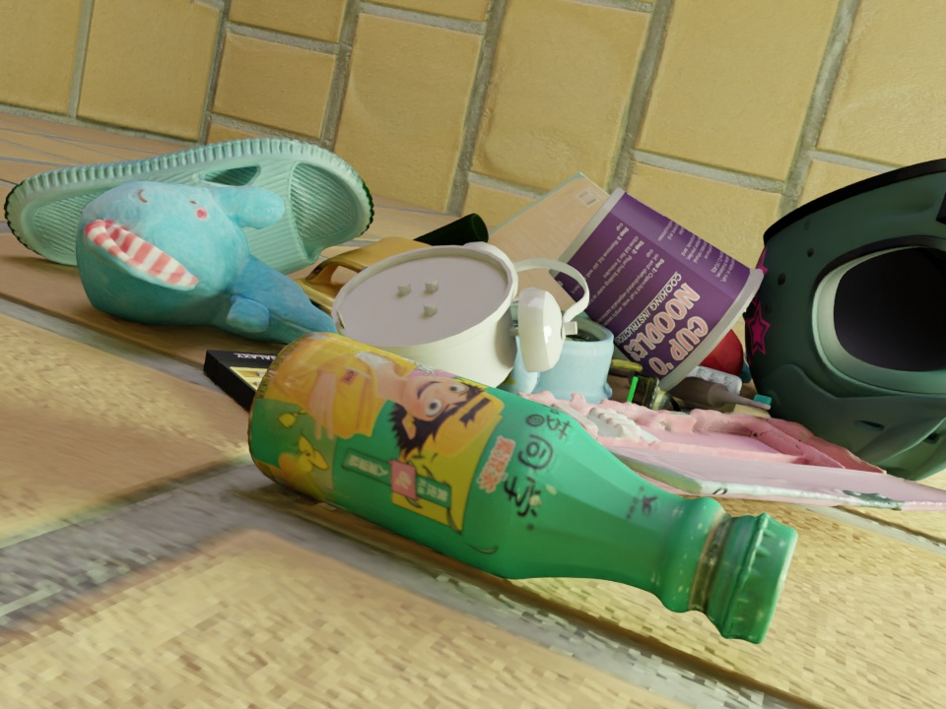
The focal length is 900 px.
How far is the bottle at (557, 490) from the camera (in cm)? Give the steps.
Edge pixels: (252, 400), (786, 580)
Physical size parallel to the image plane ≈ 21.7 cm
Size in pixels = √((786 − 252)² + (580 − 400)²) = 564 px
Depth = focal length × physical size ÷ size in pixels = 900 × 21.7 ÷ 564 = 34.6 cm
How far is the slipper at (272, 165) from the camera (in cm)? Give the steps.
Edge pixels: (4, 204), (373, 204)
Physical size parallel to the image plane ≈ 28.5 cm
Size in pixels = 373 − 4 = 369 px
Depth = focal length × physical size ÷ size in pixels = 900 × 28.5 ÷ 369 = 69.5 cm
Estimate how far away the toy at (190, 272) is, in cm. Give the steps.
Edge pixels: (92, 305), (331, 318)
Physical size parallel to the image plane ≈ 15.7 cm
Size in pixels = √((331 − 92)² + (318 − 305)²) = 239 px
Depth = focal length × physical size ÷ size in pixels = 900 × 15.7 ÷ 239 = 59.1 cm
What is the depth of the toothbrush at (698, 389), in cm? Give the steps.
Edge pixels: (628, 393), (767, 404)
Physical size parallel to the image plane ≈ 10.8 cm
Size in pixels = √((767 − 628)² + (404 − 393)²) = 139 px
Depth = focal length × physical size ÷ size in pixels = 900 × 10.8 ÷ 139 = 69.9 cm
